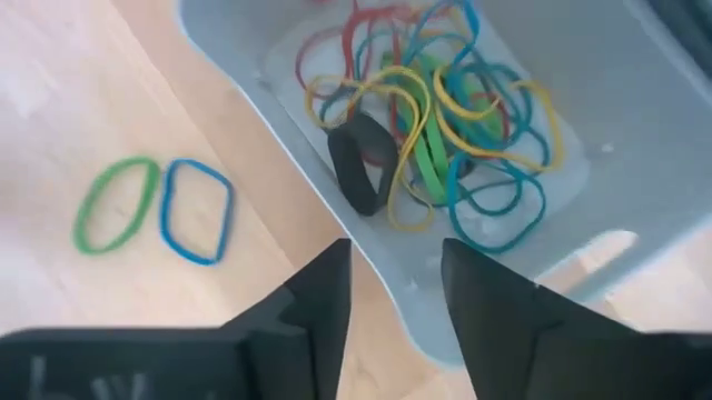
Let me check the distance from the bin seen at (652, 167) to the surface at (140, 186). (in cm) 27.6 centimeters.
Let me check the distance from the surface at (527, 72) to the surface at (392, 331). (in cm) 16.9 centimeters.
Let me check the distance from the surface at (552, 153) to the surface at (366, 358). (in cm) 16.2 centimeters.
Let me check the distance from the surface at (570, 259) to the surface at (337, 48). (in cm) 16.5 centimeters.
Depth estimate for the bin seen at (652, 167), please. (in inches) 6.2 inches.
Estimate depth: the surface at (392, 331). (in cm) 21.8 centimeters.
